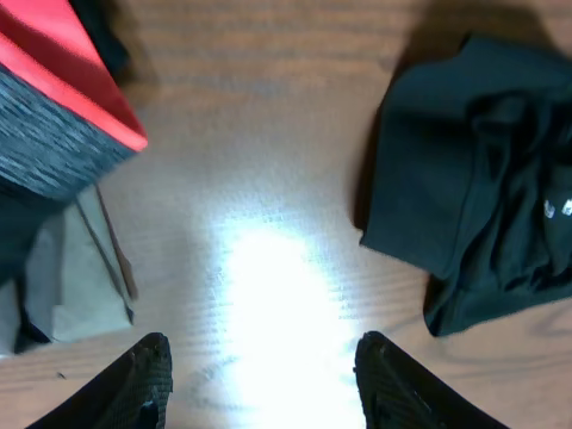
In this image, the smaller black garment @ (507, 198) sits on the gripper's right.
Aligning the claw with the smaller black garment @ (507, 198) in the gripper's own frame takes 0.153 metres right and 0.025 metres down.
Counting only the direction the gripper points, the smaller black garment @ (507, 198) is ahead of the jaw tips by 0.152 metres.
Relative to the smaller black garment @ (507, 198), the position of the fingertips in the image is lower.
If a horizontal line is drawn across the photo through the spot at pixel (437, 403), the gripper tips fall above it.
